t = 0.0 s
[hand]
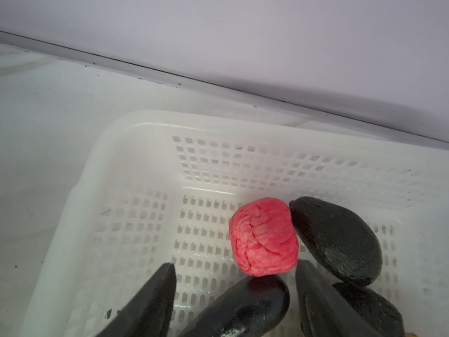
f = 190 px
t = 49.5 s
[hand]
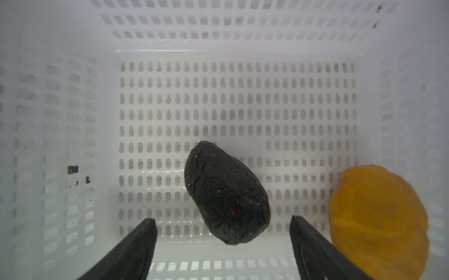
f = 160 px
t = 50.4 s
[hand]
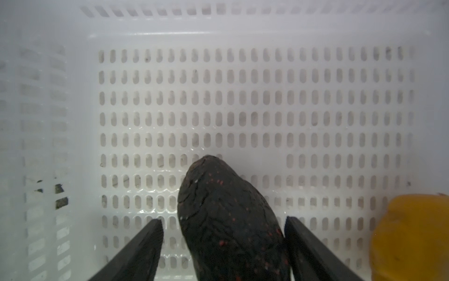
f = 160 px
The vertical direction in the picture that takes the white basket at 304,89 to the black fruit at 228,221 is down.
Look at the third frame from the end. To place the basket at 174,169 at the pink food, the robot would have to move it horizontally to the right in the image.
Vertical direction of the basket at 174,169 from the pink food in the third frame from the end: up
